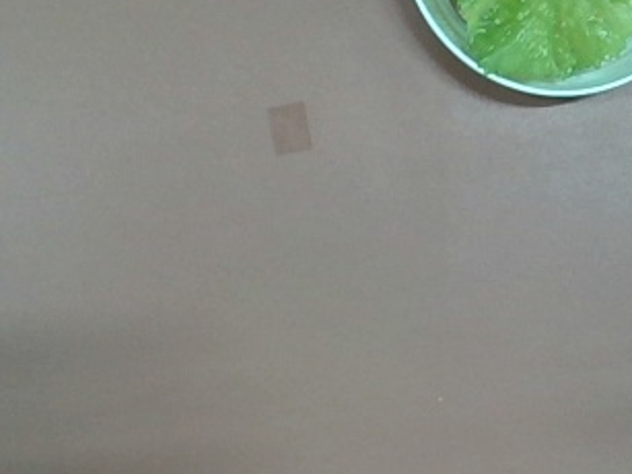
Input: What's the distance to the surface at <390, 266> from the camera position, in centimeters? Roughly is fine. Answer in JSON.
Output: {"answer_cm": 52}
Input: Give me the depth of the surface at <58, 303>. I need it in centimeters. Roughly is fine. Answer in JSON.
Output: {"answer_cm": 51}
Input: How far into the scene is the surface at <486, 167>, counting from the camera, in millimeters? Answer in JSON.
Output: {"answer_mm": 517}
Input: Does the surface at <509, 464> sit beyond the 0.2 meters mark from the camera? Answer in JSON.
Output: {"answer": true}
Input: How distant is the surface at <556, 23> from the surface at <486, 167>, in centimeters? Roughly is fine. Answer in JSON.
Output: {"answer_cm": 9}
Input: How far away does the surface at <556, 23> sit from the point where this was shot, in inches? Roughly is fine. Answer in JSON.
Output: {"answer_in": 19}
